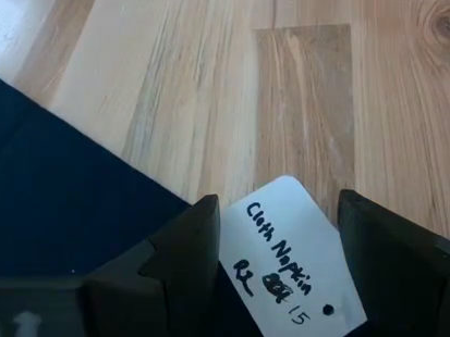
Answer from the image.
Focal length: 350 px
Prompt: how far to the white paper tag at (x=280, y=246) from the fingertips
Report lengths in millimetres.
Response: 11 mm

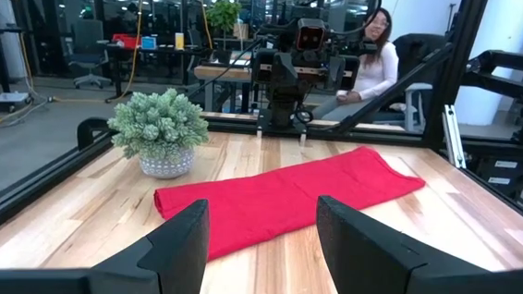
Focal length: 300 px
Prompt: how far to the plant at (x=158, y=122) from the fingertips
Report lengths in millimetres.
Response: 368 mm

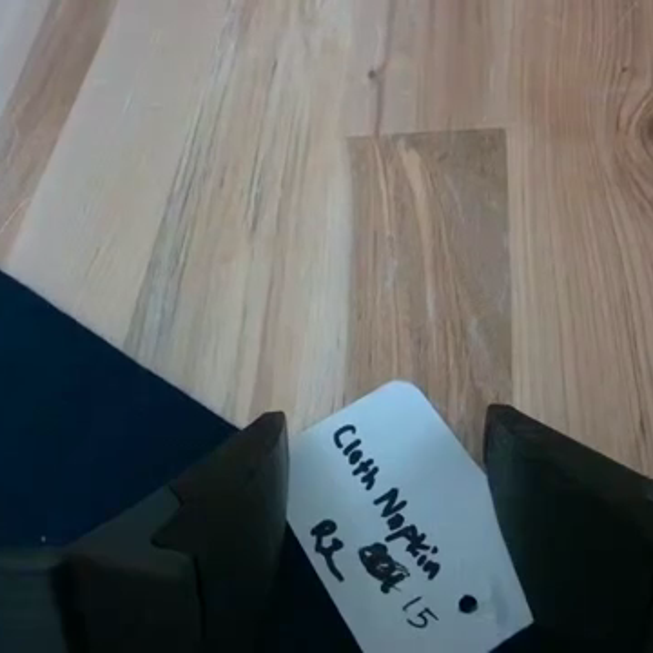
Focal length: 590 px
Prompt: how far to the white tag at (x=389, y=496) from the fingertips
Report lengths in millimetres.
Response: 11 mm

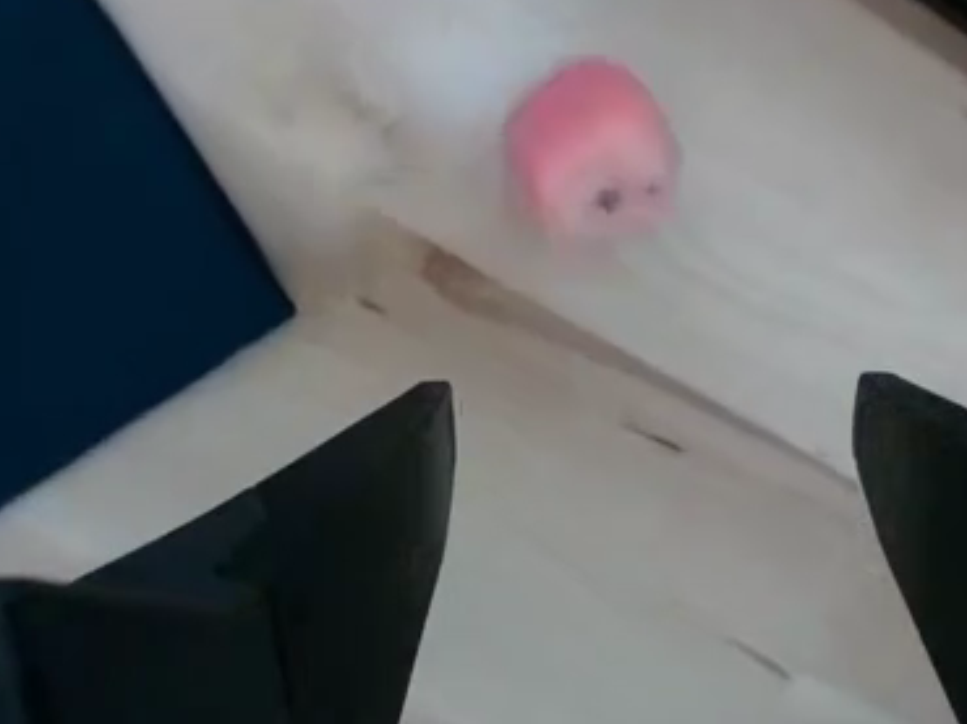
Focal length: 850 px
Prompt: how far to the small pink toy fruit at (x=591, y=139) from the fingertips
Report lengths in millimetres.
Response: 54 mm

